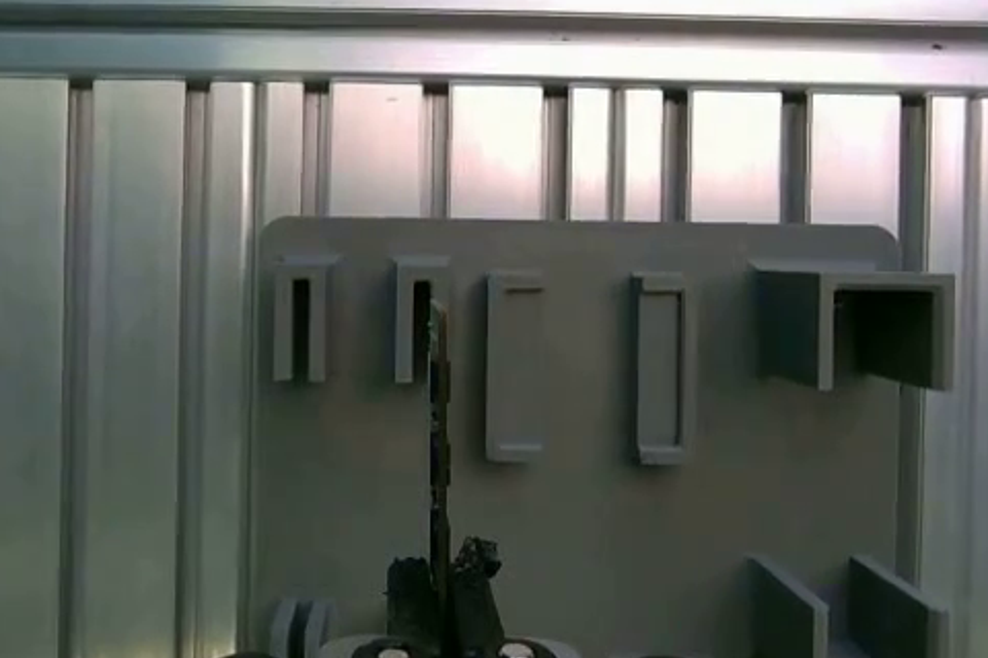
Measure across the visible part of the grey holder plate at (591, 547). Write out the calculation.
Actual size ≈ 20.8 cm
Edges: (253, 459), (895, 476)
Size in pixels = √((895 - 253)² + (476 - 459)²) = 642 px
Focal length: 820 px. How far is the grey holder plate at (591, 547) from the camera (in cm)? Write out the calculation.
Distance from the camera = focal length × actual size / size in pixels = 820 × 20.8 / 642 = 26.6 cm
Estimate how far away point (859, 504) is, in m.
0.26
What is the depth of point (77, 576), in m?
0.27
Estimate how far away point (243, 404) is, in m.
0.27
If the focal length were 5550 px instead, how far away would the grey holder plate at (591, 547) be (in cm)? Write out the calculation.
Distance from the camera = focal length × actual size / size in pixels = 5550 × 20.8 / 642 = 179.8 cm
